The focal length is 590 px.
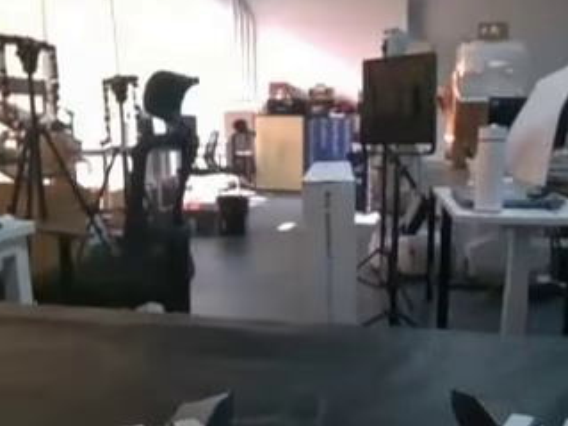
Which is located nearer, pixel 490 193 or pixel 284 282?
pixel 490 193

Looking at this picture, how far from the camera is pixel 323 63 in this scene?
765.1 centimetres

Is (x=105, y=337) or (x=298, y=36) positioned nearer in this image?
(x=105, y=337)

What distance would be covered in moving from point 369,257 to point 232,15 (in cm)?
471.7

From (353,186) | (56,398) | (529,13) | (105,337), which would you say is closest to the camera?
(56,398)

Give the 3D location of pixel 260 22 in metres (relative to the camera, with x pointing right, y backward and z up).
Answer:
(-0.279, -7.630, 2.377)

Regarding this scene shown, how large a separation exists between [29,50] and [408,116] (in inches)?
72.78

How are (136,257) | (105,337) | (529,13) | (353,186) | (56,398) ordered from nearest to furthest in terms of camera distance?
(56,398) < (105,337) < (353,186) < (136,257) < (529,13)

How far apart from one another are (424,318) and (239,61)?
5.603 metres

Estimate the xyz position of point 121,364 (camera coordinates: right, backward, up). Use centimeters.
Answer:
(-15.0, -54.0, -14.0)

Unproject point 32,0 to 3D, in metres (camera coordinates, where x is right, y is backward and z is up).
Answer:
(-2.455, -6.071, 2.062)

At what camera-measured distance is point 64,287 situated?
2.011m

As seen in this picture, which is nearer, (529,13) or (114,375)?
(114,375)

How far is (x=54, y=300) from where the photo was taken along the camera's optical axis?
2048mm

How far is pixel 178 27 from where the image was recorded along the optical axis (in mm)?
7724

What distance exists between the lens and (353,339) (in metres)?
0.584

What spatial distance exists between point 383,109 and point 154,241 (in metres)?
0.999

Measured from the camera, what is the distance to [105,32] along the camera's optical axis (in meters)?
7.181

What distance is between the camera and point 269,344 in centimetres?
57.9

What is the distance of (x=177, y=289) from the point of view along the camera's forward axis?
7.205 ft

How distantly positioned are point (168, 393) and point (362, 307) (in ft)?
9.476

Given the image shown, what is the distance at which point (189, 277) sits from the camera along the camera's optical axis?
7.391ft

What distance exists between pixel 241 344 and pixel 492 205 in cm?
94.9
